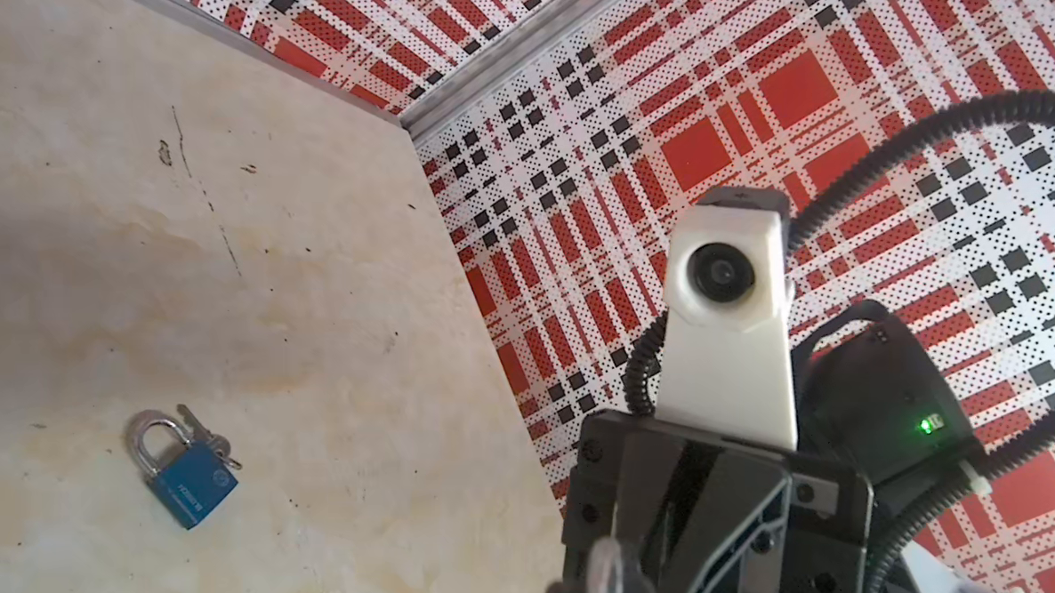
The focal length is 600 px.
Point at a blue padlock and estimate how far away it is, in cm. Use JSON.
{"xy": [189, 483], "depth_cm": 34.6}
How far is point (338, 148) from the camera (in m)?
0.662
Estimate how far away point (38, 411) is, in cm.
31.0
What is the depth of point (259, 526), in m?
0.385
